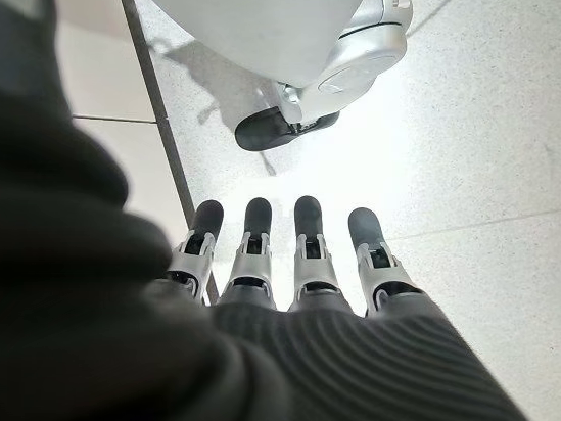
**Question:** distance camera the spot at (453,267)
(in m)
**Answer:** 0.564 metres

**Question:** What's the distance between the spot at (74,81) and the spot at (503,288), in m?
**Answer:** 0.721 metres

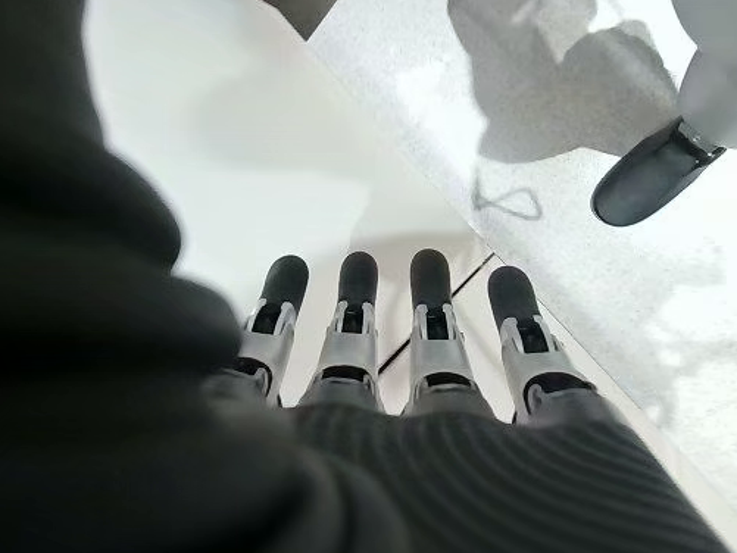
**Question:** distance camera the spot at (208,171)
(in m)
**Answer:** 0.217 metres

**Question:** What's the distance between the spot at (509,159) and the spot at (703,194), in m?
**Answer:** 0.202 metres

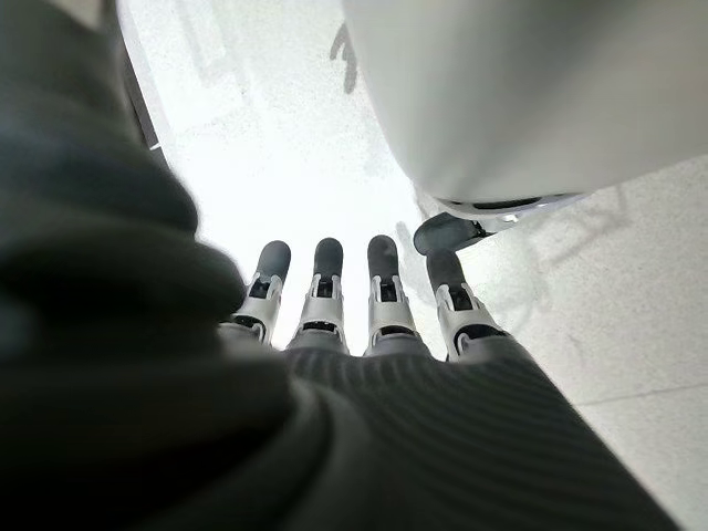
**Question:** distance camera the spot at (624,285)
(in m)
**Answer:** 0.476 metres

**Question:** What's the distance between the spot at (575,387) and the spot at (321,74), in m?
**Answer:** 0.667 metres

